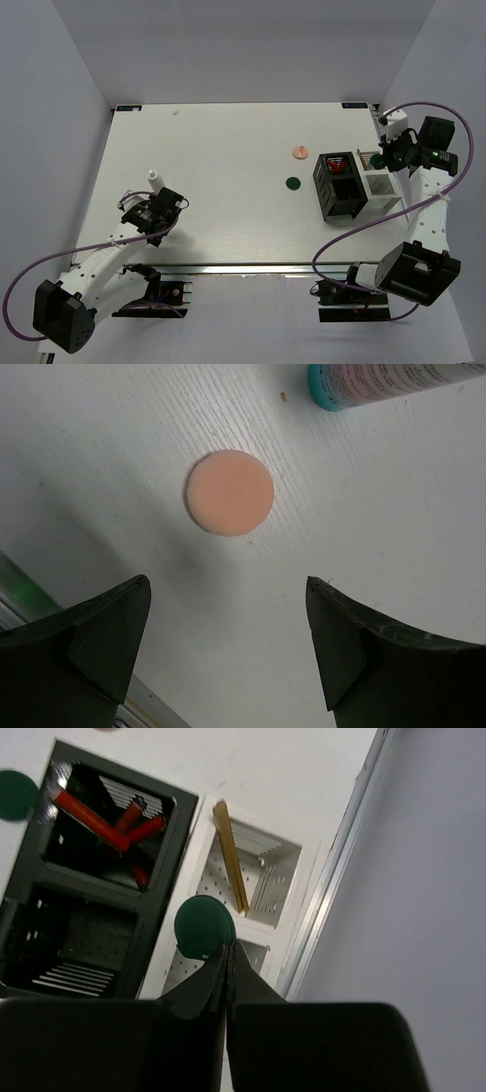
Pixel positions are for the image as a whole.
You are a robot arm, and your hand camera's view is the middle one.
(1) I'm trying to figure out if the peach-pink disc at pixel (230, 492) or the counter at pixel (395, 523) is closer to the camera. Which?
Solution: The peach-pink disc.
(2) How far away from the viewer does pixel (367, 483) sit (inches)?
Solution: About 9 in.
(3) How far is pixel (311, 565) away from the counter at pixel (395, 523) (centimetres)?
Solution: About 8 cm.
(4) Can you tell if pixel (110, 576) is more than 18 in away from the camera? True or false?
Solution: False.
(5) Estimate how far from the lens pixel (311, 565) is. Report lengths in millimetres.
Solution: About 245 mm.
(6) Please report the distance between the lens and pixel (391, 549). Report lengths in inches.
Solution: About 10 in.
